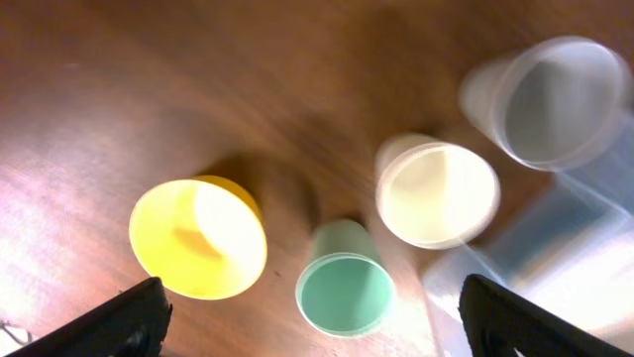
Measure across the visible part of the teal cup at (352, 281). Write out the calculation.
Actual size ≈ 7.2 cm
Endpoints: (307, 266), (394, 296)
Size in pixels = √((394 - 307)² + (296 - 266)²) = 92 px
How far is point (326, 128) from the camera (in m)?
0.294
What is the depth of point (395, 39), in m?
0.268
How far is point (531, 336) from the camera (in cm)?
6.6
